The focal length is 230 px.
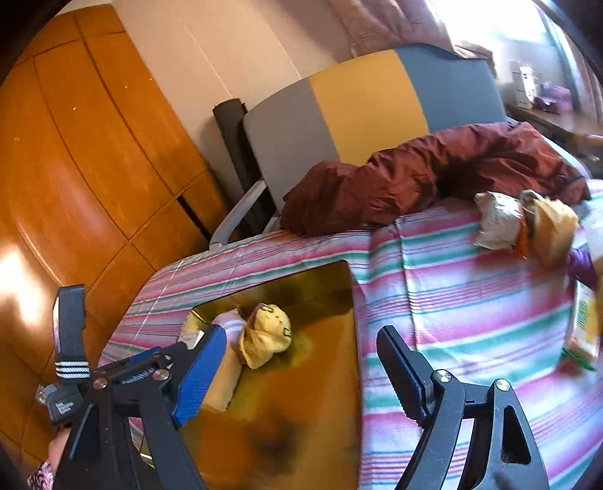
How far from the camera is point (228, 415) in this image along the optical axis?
23.5 cm

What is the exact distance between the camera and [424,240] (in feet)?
1.000

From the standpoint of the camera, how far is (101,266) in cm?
72.2

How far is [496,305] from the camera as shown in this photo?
186 mm

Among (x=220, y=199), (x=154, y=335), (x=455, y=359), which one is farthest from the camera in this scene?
(x=220, y=199)

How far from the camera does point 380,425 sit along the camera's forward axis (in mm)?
162

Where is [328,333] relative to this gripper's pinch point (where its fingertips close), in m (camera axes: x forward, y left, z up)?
(0.139, -0.033, -0.047)

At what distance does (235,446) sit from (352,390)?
0.501 feet

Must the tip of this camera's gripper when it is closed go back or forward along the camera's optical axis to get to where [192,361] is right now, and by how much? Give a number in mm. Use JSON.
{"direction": "back", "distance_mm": 44}

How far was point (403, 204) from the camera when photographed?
34.0 centimetres

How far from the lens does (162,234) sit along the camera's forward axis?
1034mm

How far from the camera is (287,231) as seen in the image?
1.654 ft

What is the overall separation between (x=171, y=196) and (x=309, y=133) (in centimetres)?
80.4

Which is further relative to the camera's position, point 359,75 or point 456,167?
point 359,75

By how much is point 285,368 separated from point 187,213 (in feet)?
3.913

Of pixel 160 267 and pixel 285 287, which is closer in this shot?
pixel 285 287

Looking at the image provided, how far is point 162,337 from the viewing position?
1.457 ft

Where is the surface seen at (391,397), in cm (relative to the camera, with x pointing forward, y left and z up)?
(17.9, -8.4, -12.4)

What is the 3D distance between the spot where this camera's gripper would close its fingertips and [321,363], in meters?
0.137

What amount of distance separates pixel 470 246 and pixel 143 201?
4.160 feet

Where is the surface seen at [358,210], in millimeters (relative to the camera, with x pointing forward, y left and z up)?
(347, -91, 84)

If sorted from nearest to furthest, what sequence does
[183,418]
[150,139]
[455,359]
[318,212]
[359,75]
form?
[183,418] < [455,359] < [318,212] < [359,75] < [150,139]

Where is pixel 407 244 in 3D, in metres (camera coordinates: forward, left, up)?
(0.315, -0.158, 0.030)

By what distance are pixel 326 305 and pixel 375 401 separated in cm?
14.4

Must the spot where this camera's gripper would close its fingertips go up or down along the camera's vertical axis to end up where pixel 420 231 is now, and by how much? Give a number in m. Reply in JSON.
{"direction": "up", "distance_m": 0.086}

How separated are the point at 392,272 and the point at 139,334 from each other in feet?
2.091

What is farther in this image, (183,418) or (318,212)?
(318,212)
